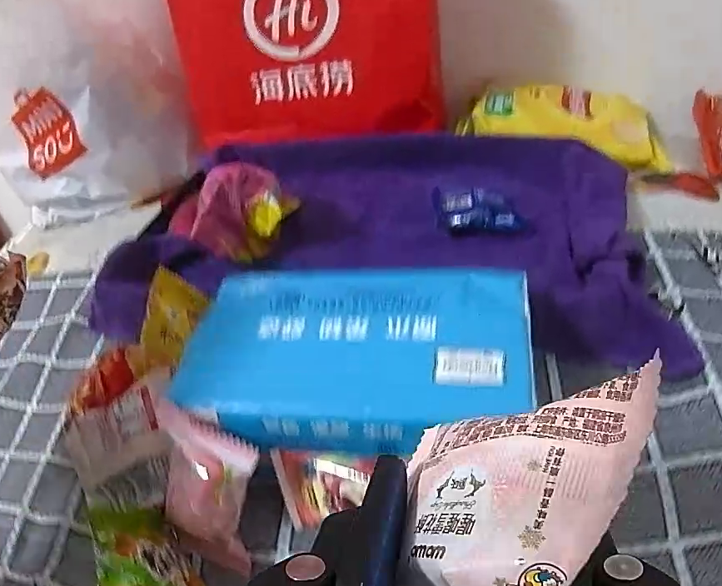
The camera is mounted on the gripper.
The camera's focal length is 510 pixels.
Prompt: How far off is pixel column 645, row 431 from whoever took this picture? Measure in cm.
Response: 7.3 centimeters

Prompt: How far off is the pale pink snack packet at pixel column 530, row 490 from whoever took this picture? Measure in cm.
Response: 7.7 centimeters

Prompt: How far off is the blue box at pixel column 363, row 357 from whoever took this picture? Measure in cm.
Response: 20.3 centimeters

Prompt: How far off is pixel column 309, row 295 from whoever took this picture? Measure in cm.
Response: 23.6 centimeters

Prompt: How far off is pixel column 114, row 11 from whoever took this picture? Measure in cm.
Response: 41.4 centimeters

